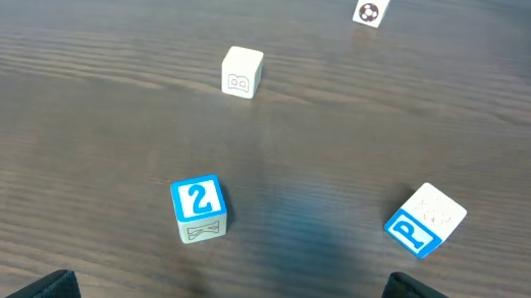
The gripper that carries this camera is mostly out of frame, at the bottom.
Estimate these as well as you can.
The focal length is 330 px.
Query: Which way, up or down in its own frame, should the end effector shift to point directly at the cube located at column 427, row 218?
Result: Move the gripper down.
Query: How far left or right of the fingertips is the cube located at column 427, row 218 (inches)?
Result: From here, 4.8 inches right.
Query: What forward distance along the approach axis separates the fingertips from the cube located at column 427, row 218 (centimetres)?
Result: Around 9.6 centimetres forward.
